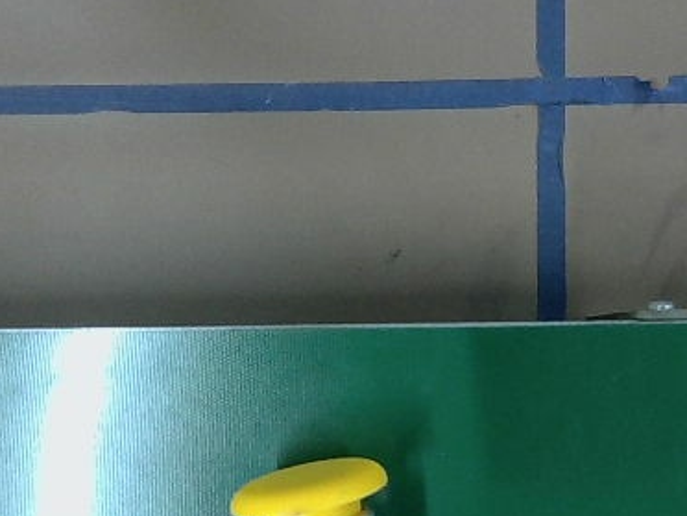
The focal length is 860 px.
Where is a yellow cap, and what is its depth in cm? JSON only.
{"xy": [307, 500], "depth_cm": 21.0}
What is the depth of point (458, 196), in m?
0.305
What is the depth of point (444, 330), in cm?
23.6
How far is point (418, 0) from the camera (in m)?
0.306
